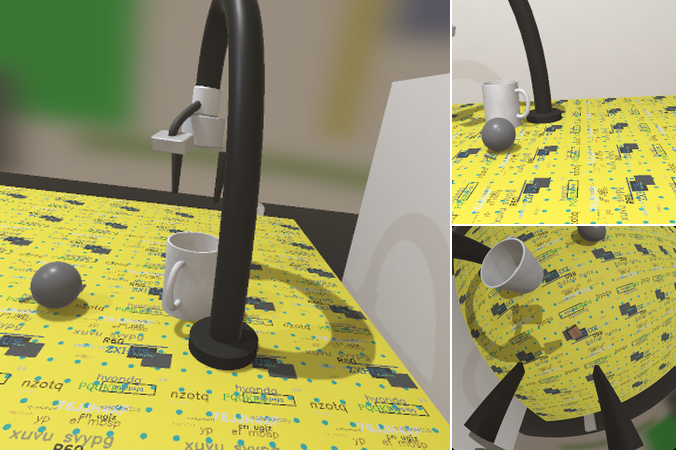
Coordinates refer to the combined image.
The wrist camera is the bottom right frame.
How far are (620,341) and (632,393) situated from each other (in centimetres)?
28.7

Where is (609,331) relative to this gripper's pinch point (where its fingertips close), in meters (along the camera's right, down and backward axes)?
(0.120, -0.055, -0.113)

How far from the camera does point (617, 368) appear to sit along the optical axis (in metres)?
0.259

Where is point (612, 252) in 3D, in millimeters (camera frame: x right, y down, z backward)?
(122, -214, -154)

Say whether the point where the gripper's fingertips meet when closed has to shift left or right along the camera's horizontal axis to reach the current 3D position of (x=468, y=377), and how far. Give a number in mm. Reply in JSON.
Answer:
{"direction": "left", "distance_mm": 466}

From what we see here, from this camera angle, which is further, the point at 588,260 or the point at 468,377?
the point at 468,377

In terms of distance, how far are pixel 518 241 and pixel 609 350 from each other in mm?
298

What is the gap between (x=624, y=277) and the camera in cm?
17.5

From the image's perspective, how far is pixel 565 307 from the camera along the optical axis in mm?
209

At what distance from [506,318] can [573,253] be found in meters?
0.234

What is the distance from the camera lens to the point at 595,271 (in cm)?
17.8

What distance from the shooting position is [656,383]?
4.771 feet

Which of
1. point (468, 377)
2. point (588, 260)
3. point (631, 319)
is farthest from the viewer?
point (468, 377)

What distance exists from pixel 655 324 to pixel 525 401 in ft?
1.838

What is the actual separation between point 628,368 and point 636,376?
0.074 m

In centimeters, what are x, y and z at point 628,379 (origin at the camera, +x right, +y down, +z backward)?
(23.4, 14.9, -27.5)

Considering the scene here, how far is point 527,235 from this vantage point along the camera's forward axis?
5.59 inches

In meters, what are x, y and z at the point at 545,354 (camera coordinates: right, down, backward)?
(-0.048, 0.043, -0.250)

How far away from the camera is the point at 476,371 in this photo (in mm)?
348

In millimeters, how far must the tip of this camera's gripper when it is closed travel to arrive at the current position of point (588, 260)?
232

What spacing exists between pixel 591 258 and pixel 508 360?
360 mm

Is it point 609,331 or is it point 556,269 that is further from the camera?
point 609,331

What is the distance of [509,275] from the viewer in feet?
0.564

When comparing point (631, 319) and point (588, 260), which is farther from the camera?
point (631, 319)

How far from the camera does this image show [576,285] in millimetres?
192

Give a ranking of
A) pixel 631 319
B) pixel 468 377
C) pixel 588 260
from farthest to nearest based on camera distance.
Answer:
pixel 468 377
pixel 631 319
pixel 588 260
